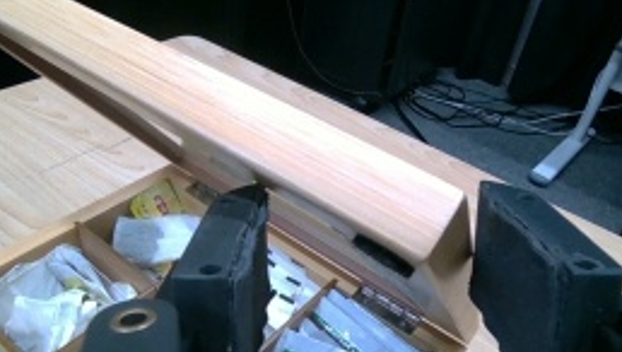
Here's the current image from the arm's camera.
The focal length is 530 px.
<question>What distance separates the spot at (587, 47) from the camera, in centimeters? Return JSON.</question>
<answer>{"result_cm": 208.1}</answer>
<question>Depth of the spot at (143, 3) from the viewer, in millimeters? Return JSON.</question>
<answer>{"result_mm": 1262}</answer>
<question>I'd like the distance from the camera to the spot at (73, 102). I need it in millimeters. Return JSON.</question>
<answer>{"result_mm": 554}</answer>
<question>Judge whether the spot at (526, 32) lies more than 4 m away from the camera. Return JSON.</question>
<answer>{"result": false}</answer>
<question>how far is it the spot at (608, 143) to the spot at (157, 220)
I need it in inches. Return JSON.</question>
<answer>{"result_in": 83.8}</answer>
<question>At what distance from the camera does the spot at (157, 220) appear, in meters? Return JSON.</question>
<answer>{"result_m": 0.338}</answer>
